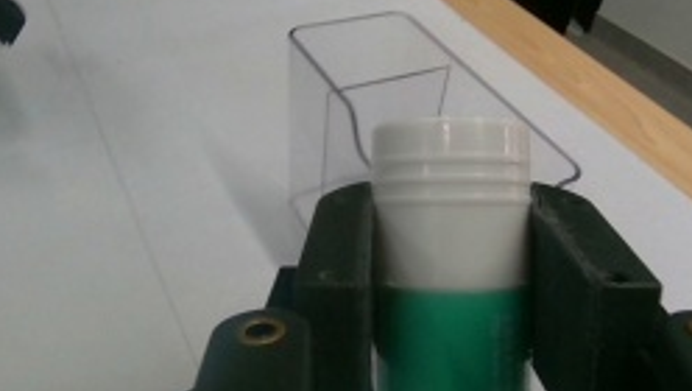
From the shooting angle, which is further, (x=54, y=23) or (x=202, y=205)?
(x=54, y=23)

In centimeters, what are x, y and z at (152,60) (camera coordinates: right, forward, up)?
(-13.1, 42.6, 9.2)

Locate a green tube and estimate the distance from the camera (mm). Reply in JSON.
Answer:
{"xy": [450, 381], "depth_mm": 86}

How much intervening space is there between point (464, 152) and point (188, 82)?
350 millimetres

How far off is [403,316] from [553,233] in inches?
0.98

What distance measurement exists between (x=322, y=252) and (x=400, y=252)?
0.046ft

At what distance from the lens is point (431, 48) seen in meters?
0.27

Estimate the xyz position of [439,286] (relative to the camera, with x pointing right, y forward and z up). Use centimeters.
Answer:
(1.4, 8.7, -1.3)

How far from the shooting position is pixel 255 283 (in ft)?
0.96

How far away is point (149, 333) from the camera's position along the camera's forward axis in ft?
0.88

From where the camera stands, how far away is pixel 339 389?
76 mm

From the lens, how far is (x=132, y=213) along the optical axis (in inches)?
12.59

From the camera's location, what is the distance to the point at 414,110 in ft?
0.93

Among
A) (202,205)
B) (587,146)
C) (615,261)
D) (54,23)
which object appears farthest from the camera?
(54,23)

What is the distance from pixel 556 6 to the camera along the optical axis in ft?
4.71

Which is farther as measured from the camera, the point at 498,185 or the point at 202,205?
the point at 202,205

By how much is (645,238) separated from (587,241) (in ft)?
0.94

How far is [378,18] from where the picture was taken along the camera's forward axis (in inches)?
10.84

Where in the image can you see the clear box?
(364,87)
